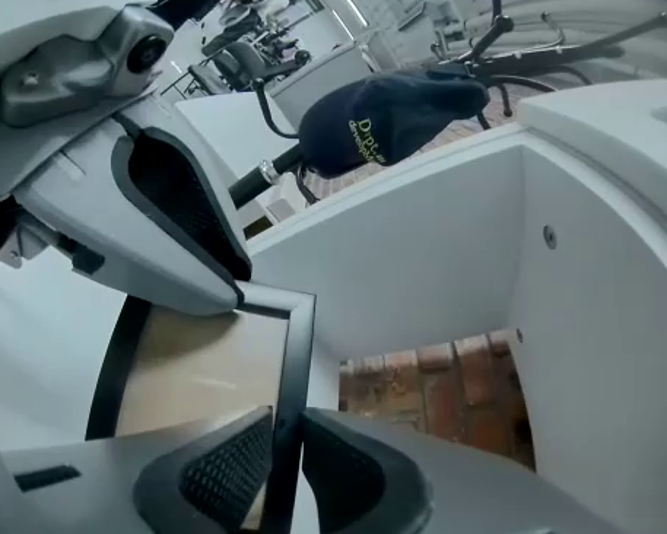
Does the point at 410,382 appear closer to the camera than the point at 413,273 in this picture?
=> Nope.
Estimate the camera's range to the point at 291,429. Give it in millimetres.
=> 95 mm.
How far from the camera would you say the point at 381,291 is? Give it in millimetres.
=> 203 mm.
